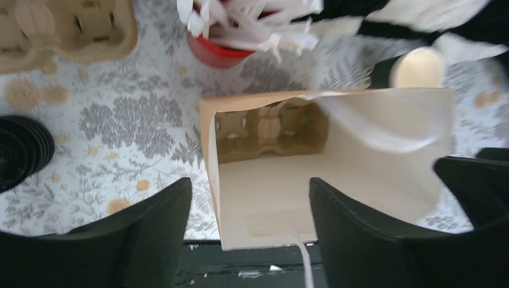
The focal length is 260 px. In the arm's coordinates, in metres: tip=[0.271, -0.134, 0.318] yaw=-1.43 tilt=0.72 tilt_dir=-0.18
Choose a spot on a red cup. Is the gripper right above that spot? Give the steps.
Red cup: pixel (216, 56)
Going straight down, the gripper lands at: (207, 123)
Offset right in the image ≈ 0.005 m
Offset up in the image ≈ 0.095 m
Image right, in the arm's axes = (cos(yaw), sin(yaw)) = (cos(-1.43), sin(-1.43)) = (0.140, -0.990)
Image up, in the arm's axes = (-sin(yaw), cos(yaw)) = (0.990, 0.140)
Move = offset right · image right + offset up · image up = 0.005 · (0.140, -0.990) + 0.095 · (0.990, 0.140) = (0.095, 0.008) m
Target = tip + move = (0.271, -0.134) + (0.095, 0.008) = (0.366, -0.126) m
Distance to move = √(0.095² + 0.008²) = 0.095 m
Lined up (within 0.02 m)? 0.095 ≥ 0.02, so no
